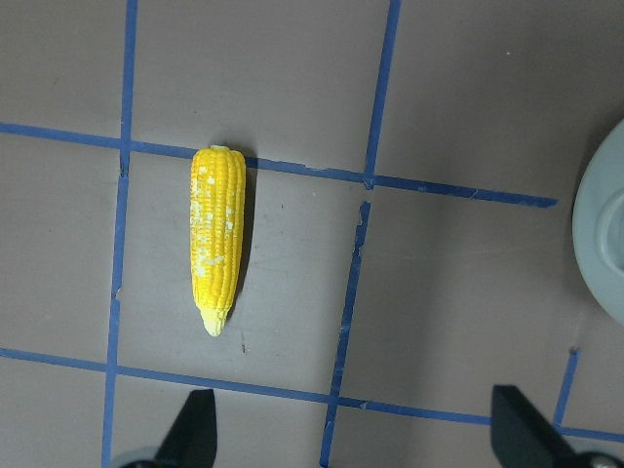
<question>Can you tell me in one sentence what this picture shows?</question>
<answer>A view from above of a grey surface marked with a grid of blue lines, with a toy-like ear of corn on it, part of a pale round dish at the right edge, and dark gripper tips at the bottom.</answer>
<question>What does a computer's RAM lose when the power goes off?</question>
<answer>The data stored in it</answer>
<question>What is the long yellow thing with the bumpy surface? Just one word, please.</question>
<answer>Corn</answer>
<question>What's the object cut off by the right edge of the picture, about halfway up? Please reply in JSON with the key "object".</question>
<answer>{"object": "pale round dish"}</answer>
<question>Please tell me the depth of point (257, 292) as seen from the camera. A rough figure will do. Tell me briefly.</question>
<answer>462 mm from the camera.</answer>
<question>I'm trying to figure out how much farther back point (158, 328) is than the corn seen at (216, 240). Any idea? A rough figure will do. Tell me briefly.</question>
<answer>Something like 67 mm.</answer>
